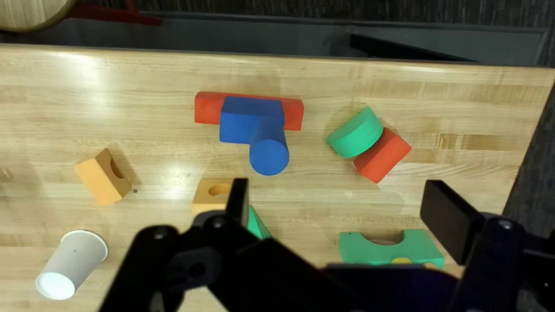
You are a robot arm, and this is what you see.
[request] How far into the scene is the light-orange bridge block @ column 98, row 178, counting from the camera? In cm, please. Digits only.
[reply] 46.9
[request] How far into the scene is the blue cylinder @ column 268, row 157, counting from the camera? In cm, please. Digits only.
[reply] 29.3
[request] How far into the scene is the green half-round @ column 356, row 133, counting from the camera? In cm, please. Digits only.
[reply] 45.0
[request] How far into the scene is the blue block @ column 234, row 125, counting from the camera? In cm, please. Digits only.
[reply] 36.4
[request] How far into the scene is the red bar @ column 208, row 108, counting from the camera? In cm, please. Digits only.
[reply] 42.3
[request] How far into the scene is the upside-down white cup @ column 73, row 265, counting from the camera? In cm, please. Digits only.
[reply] 49.8
